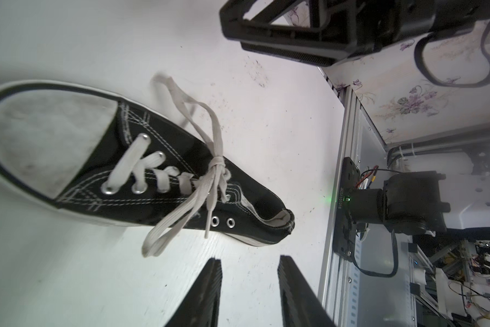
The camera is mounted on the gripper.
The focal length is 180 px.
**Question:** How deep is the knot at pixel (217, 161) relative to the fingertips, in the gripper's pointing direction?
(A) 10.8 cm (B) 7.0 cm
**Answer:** B

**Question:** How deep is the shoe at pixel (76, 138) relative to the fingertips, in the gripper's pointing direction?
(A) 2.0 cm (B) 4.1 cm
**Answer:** B

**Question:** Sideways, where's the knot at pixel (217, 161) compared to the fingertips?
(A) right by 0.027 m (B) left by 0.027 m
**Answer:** B

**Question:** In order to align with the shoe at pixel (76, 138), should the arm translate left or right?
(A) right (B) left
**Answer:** B

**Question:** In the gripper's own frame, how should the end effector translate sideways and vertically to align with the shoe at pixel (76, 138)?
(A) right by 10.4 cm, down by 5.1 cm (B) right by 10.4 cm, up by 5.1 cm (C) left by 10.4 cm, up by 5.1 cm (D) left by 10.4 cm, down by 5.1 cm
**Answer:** C

